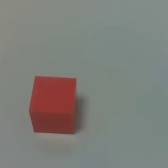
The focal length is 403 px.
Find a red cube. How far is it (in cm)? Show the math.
Position in the image: (53, 105)
Edge pixels: (52, 133), (55, 77)
Apparent size = sqrt((55 - 52)^2 + (133 - 77)^2) = 56 px
Actual size ≈ 5.4 cm
Distance from the camera = focal length * actual size / apparent size = 403 * 5.4 / 56 = 38.9 cm
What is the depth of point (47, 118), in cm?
38.0
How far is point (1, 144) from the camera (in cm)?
39.1
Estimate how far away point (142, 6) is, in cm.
50.6
